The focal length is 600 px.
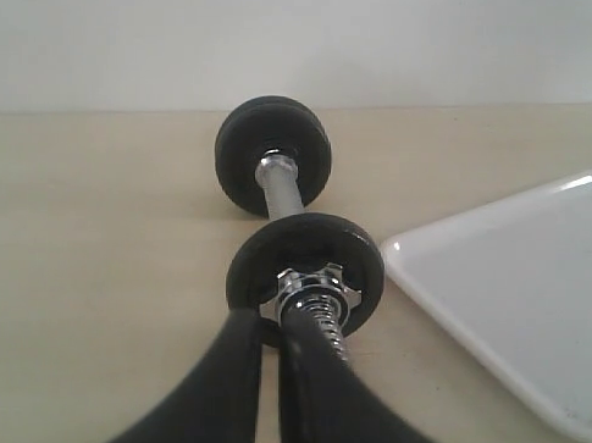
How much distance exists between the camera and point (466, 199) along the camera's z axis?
51.8cm

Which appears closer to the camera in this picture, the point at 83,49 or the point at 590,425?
the point at 590,425

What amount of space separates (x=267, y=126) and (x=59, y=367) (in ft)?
0.73

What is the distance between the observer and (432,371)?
35.8cm

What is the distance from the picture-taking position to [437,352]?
0.37 meters

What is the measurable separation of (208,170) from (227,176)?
0.10 m

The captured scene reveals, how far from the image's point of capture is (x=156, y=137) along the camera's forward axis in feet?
2.05

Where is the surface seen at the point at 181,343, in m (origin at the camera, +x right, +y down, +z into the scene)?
(-0.072, 0.077, 0.376)

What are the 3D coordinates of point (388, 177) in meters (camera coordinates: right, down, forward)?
(0.085, -0.040, 0.551)

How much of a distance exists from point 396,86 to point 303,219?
39.1 centimetres

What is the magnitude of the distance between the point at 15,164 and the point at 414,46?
1.398ft

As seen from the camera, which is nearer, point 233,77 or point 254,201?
point 254,201

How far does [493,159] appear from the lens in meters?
0.58

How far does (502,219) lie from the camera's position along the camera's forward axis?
1.609ft

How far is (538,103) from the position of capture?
2.267 ft

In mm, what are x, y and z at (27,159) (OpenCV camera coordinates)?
(-263, -61, 583)

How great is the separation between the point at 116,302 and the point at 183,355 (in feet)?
0.24

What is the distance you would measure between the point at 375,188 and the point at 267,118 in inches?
5.10

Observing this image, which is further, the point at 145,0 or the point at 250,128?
the point at 145,0

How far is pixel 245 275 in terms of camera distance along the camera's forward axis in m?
0.33

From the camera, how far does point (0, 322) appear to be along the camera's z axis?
391mm

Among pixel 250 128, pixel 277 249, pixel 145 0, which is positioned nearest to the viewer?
pixel 277 249

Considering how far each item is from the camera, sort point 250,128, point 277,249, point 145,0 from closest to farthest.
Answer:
point 277,249 < point 250,128 < point 145,0
